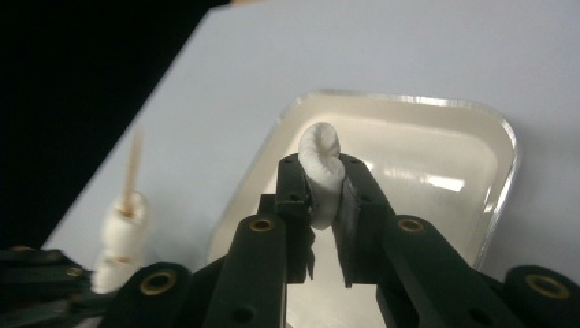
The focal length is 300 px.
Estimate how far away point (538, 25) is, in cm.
16.4
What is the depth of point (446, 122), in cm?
16.0
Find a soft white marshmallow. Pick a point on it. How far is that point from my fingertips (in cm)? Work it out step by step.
Where the fingertips would meet: at (312, 186), depth: about 11.2 cm
Soft white marshmallow: at (319, 146), depth: about 10.1 cm
Forward = object depth - fingertip depth = 10.1 - 11.2 = -1.1 cm
Right of the fingertips: about 0.1 cm
Down from the fingertips: about -1.4 cm
Distance = sqrt(forward^2 + right^2 + down^2) = sqrt((-1.1)^2 + 0.1^2 + (-1.4)^2) = 1.8 cm
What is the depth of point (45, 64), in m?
0.561
